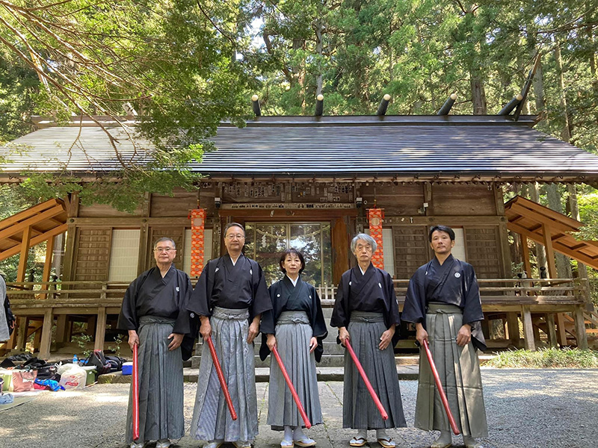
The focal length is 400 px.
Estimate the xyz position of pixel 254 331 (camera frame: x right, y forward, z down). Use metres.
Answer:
(-0.33, 2.97, 0.80)

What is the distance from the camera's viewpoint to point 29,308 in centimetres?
813

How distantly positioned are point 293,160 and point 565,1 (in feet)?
17.8

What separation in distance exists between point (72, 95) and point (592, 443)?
609 centimetres

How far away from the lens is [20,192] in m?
12.9

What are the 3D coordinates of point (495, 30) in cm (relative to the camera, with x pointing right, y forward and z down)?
(362, 729, -355)

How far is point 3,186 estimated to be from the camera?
340 inches

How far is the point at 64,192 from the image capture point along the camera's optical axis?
5.31m

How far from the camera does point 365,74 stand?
17.2 meters

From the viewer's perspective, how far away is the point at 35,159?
29.0 feet

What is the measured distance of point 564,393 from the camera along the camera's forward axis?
173 inches

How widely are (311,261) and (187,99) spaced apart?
18.4ft

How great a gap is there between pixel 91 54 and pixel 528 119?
38.4 feet

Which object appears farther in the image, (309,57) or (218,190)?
(309,57)

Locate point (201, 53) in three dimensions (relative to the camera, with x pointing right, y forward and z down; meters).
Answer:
(-1.06, 4.31, -1.86)

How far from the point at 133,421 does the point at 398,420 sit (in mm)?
1853

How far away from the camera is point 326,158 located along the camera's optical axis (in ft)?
30.1

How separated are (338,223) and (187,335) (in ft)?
21.3

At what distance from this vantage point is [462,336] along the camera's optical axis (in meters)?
2.83

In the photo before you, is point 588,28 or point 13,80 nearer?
point 588,28

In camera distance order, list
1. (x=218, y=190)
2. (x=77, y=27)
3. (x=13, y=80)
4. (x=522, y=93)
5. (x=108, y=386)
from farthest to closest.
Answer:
(x=13, y=80)
(x=522, y=93)
(x=218, y=190)
(x=108, y=386)
(x=77, y=27)

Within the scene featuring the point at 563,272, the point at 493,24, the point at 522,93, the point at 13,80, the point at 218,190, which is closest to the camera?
the point at 493,24

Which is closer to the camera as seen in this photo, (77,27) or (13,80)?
(77,27)
